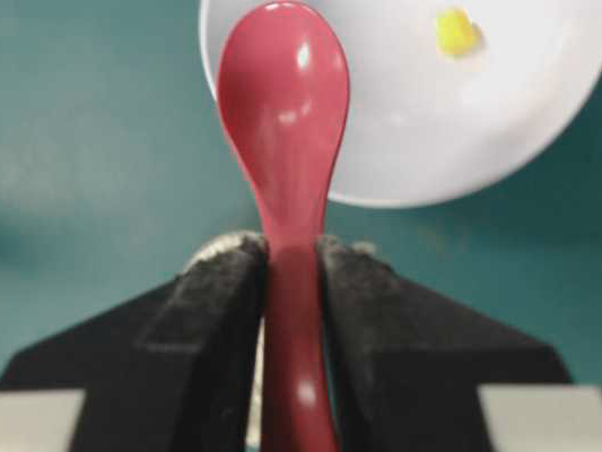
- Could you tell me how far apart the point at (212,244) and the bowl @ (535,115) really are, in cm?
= 14.6
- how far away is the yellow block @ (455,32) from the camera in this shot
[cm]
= 30.3
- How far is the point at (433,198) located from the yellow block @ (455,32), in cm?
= 8.7
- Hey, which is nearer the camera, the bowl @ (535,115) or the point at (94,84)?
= bowl @ (535,115)
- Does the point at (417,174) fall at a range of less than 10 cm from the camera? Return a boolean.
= false
